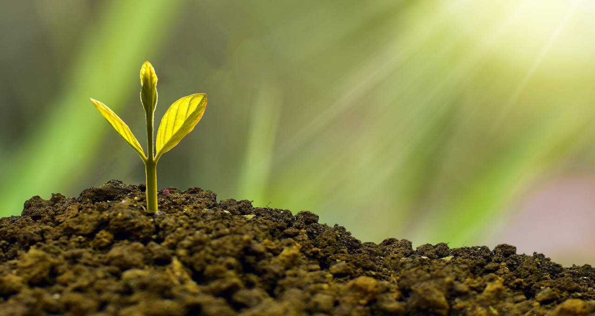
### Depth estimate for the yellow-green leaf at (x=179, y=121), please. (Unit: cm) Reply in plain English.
About 30.7 centimeters from the camera.

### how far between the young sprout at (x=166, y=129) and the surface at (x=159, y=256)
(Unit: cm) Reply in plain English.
Just about 7.3 centimeters.

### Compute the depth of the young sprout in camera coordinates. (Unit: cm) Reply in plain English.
Estimated at 30.8 centimeters.

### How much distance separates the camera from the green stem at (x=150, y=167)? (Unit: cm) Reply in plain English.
It's about 30.1 centimeters away.

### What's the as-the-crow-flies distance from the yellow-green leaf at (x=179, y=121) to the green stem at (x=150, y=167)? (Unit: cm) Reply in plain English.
~2.5 centimeters

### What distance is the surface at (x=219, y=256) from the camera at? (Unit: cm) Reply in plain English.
It's roughly 25.8 centimeters from the lens.

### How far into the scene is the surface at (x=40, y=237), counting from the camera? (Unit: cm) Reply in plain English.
Looks like 28.9 centimeters.

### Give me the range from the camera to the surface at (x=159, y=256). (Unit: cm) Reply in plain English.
25.8 centimeters from the camera.

